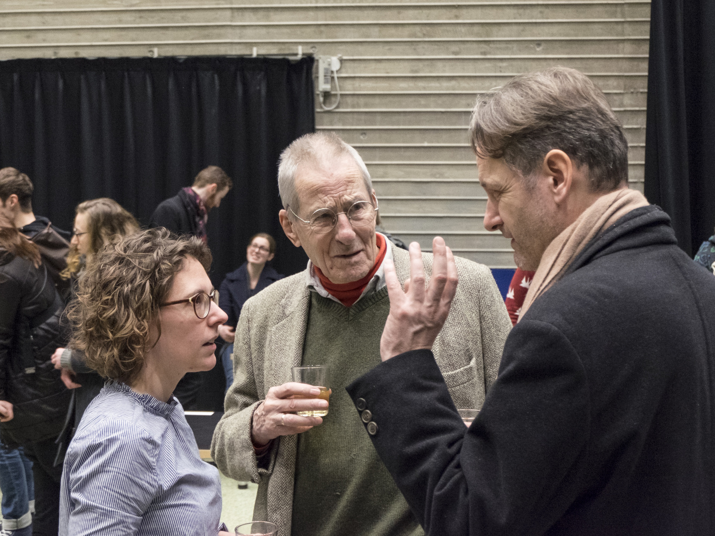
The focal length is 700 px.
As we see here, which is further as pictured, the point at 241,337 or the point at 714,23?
the point at 714,23

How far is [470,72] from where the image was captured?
20.1 ft

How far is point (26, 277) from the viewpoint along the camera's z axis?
11.1 feet

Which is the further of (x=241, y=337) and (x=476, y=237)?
(x=476, y=237)

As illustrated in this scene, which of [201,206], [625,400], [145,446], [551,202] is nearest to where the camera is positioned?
[625,400]

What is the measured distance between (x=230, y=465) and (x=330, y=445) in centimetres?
25

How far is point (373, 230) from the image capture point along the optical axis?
174cm

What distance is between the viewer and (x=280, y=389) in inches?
57.9

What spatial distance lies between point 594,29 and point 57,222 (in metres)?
5.08

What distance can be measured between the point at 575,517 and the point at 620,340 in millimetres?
243

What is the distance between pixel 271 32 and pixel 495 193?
5646mm

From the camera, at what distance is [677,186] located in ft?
18.8

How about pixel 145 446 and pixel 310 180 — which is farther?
pixel 310 180

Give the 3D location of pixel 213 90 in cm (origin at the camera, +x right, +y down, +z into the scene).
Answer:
(-127, -156, 620)

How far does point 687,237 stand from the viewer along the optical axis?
5711mm

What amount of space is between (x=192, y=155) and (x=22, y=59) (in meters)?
1.74

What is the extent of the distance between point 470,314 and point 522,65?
498cm

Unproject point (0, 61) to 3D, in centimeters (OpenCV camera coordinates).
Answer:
(-319, -185, 636)

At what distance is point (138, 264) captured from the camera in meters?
1.48

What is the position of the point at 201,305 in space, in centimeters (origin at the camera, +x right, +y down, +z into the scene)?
(-33, 8, 152)

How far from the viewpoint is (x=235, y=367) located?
1804 mm

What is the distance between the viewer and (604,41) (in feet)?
19.9

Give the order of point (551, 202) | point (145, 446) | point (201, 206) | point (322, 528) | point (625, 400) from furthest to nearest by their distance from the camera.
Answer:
1. point (201, 206)
2. point (322, 528)
3. point (145, 446)
4. point (551, 202)
5. point (625, 400)
